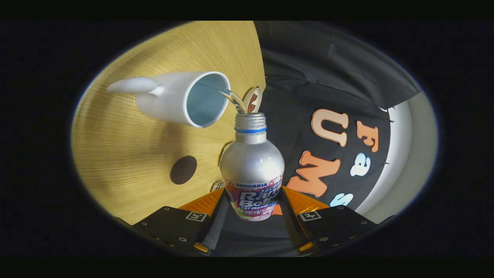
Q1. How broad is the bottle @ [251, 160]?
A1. 6.1 cm wide.

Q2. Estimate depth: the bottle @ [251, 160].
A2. Around 10.2 cm.

